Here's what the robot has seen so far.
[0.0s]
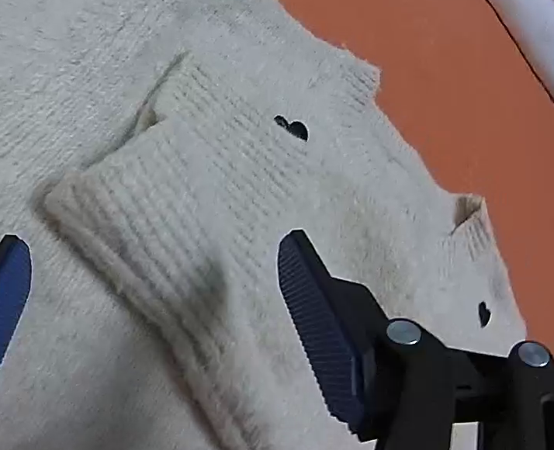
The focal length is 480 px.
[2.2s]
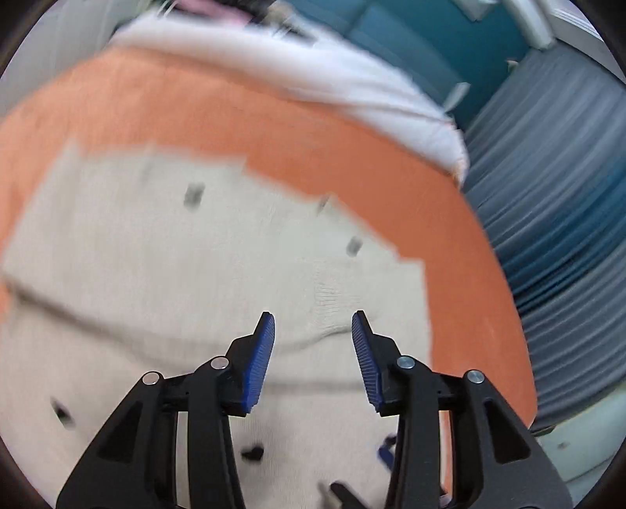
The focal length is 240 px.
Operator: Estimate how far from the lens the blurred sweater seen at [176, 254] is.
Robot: 19.9 centimetres
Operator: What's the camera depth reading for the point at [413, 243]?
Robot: 48.4 centimetres
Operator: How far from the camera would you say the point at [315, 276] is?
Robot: 27.7 centimetres
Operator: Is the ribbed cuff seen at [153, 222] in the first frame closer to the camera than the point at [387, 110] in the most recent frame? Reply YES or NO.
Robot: YES
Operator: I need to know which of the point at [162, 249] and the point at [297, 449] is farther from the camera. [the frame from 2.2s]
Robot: the point at [162, 249]
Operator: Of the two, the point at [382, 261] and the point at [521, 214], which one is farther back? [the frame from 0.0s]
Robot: the point at [521, 214]
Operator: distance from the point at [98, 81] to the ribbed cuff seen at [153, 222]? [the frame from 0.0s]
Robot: 4.7 centimetres
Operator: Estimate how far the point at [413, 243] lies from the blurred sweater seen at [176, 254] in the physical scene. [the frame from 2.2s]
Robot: 44.8 centimetres
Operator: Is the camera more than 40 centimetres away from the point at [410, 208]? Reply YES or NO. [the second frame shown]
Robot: YES
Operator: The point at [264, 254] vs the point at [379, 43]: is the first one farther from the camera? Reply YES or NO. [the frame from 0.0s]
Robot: NO
